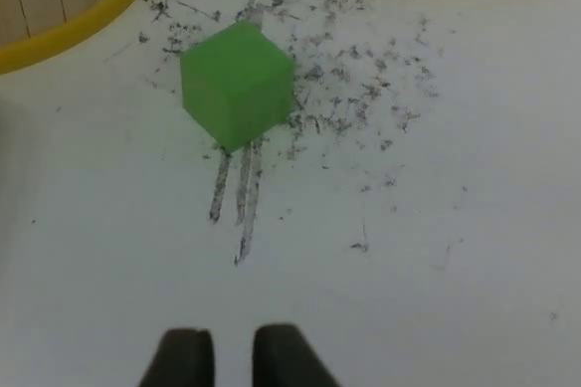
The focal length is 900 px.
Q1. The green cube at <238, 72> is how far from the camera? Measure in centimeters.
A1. 36.3 cm

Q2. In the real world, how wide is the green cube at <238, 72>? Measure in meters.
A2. 0.050 m

